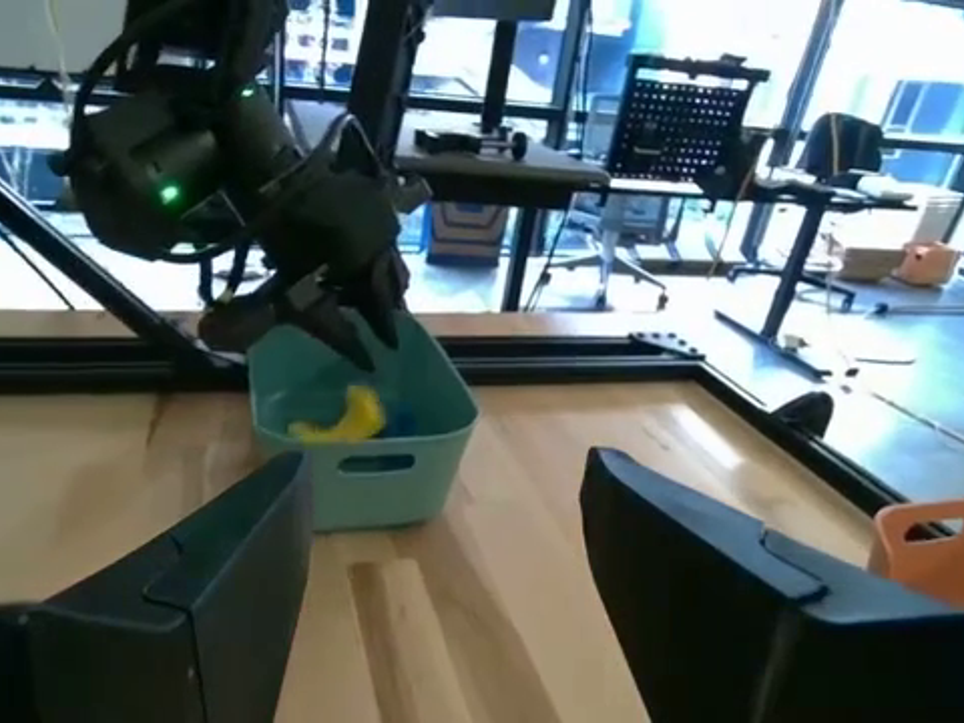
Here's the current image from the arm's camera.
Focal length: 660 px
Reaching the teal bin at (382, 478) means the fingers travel 1.7 centimetres to the left, 15.2 centimetres down and 25.6 centimetres forward.
